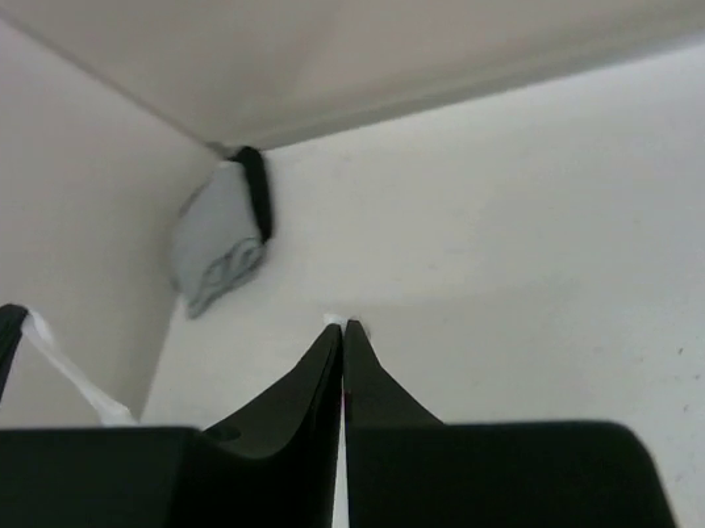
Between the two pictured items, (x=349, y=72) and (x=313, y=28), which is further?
(x=349, y=72)

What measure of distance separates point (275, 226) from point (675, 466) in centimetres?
51.7

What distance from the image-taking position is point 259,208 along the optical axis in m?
0.719

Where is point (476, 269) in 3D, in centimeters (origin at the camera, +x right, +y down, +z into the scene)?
(11.6, 0.6, 48.0)

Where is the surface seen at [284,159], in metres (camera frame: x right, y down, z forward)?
(-0.096, -0.148, 0.736)

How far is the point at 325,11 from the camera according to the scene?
1.657 feet

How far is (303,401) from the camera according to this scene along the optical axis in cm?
9.0

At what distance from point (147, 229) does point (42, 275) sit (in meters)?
0.174

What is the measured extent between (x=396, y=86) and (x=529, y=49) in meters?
0.156

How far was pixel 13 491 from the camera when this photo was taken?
0.032 m

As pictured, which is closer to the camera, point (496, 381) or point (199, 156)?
point (496, 381)

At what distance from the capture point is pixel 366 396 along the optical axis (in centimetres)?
9.2

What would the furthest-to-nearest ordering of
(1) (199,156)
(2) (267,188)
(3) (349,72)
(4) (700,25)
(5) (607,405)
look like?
(1) (199,156) > (2) (267,188) > (3) (349,72) > (4) (700,25) > (5) (607,405)

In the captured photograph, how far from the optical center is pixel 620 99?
444 mm

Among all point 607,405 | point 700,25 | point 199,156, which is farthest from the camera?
point 199,156

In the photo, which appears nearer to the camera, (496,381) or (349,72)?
(496,381)

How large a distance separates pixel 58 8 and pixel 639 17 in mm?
612

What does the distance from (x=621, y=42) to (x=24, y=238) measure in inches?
29.86

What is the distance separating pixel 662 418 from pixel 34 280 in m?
0.762

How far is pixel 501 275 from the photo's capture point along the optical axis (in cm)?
46.2

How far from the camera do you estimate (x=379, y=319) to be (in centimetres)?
53.4

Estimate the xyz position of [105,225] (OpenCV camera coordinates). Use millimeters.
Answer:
(-380, -60, 799)

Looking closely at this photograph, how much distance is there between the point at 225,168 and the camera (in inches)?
29.10
